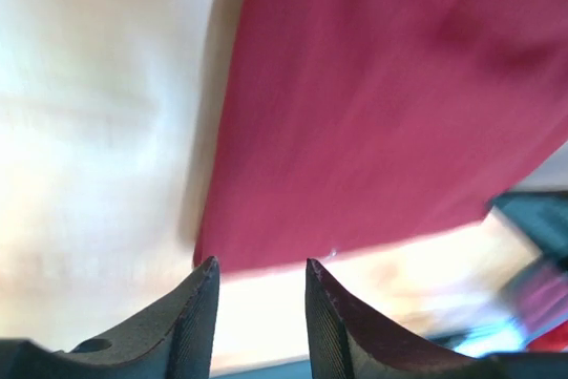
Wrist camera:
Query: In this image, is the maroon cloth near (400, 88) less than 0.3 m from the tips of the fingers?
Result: yes
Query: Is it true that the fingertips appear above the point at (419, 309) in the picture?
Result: yes
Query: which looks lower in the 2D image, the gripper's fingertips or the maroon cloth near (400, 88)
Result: the gripper's fingertips
